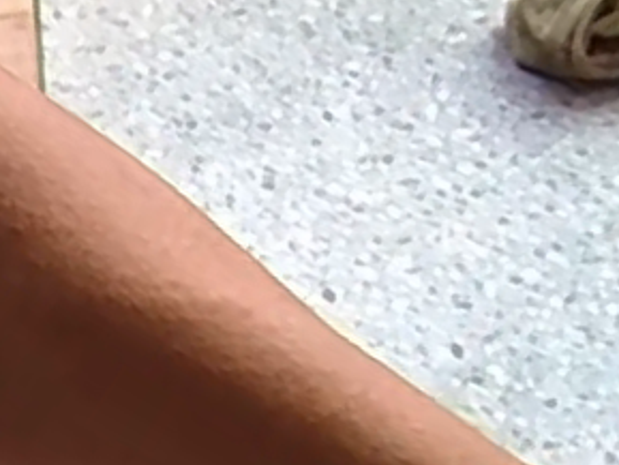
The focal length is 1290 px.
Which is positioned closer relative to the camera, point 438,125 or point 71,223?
point 71,223

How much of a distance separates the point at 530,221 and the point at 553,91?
0.109 m

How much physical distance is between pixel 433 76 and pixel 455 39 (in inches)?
1.45

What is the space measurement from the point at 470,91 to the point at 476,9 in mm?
85

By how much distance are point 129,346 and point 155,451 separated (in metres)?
0.030

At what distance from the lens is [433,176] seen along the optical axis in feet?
2.199

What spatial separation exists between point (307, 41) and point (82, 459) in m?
0.492

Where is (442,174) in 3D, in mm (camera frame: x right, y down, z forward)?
(69, -30, 673)

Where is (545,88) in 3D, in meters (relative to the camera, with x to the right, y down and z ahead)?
(0.130, -0.079, 0.723)

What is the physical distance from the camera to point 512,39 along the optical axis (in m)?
0.739

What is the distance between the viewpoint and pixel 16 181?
0.287 m

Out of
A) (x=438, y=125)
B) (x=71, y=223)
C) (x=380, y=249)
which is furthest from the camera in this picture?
(x=438, y=125)

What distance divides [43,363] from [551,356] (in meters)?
0.332

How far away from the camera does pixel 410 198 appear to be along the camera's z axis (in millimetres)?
658

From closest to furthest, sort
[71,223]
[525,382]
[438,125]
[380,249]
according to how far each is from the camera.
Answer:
[71,223]
[525,382]
[380,249]
[438,125]

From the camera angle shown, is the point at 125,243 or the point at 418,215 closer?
the point at 125,243

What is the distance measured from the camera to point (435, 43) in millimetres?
765

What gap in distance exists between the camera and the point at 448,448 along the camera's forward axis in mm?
310

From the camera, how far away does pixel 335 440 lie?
0.303 metres

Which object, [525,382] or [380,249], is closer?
[525,382]

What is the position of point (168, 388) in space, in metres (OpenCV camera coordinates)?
(-0.033, 0.036, 0.298)

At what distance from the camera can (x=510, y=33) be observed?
29.30 inches

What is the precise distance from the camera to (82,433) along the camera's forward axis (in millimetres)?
304
